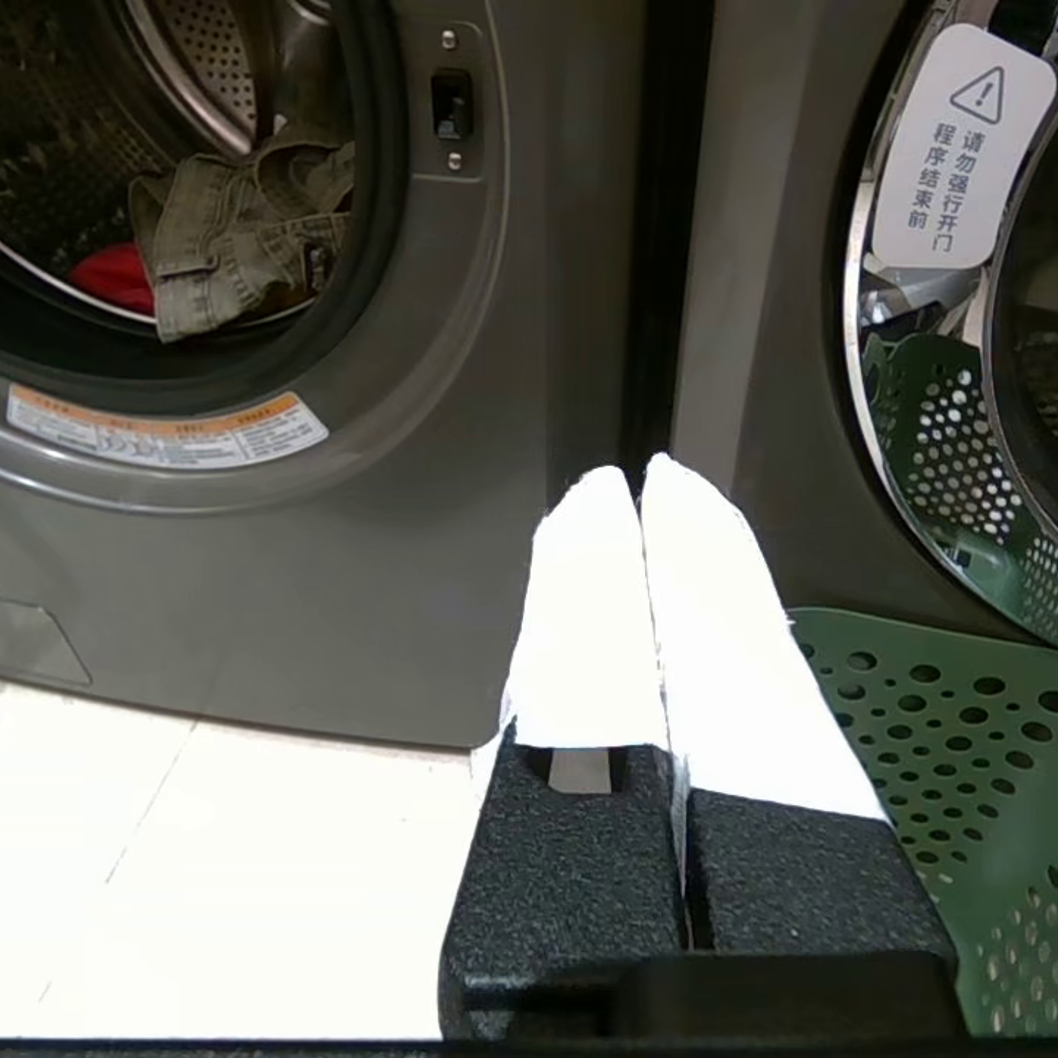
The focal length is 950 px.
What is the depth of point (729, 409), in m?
0.525
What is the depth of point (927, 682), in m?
0.592
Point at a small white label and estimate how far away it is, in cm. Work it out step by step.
Location: (983, 93)
Edges: (895, 131), (1013, 179)
Span in the image = √((1013 - 895)² + (179 - 131)²) = 127 px
True span ≈ 5.2 cm
Distance = focal length × true span / span in the image = 950 × 5.2 / 127 = 38.9 cm
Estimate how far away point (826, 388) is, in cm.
48.8
